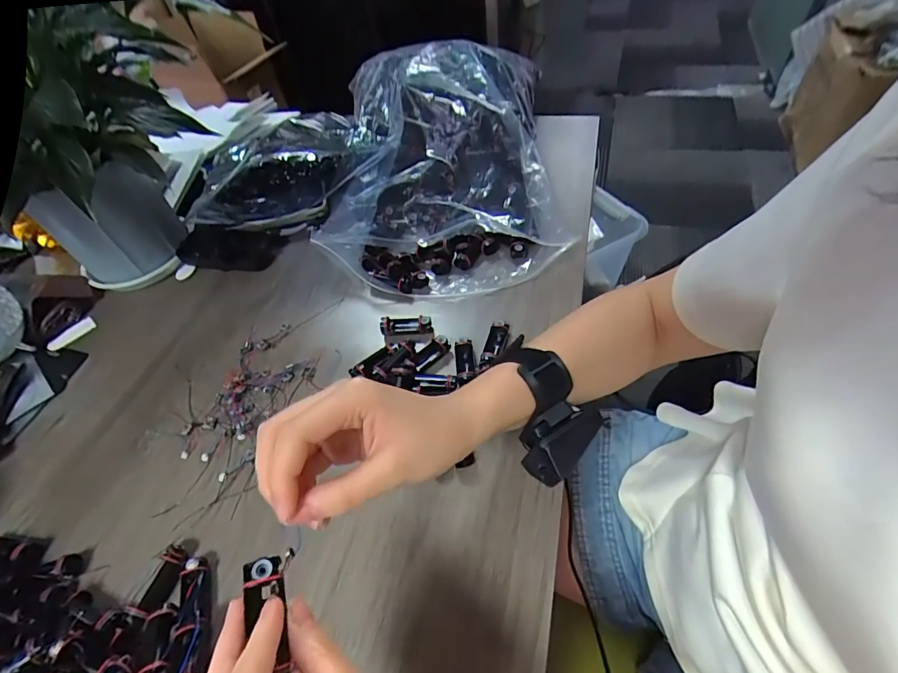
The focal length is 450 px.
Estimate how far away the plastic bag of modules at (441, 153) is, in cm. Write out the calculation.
Endpoints: (312, 239), (571, 239)
Physical size ≈ 30.9 cm
Apparent size = 571 - 312 = 259 px
Distance from the camera = focal length * physical size / apparent size = 450 * 30.9 / 259 = 53.7 cm
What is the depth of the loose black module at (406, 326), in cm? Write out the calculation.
Endpoints: (379, 326), (432, 324)
Physical size ≈ 5.1 cm
Apparent size = sqrt((432 - 379)^2 + (326 - 324)^2) = 53 px
Distance from the camera = focal length * physical size / apparent size = 450 * 5.1 / 53 = 43.3 cm
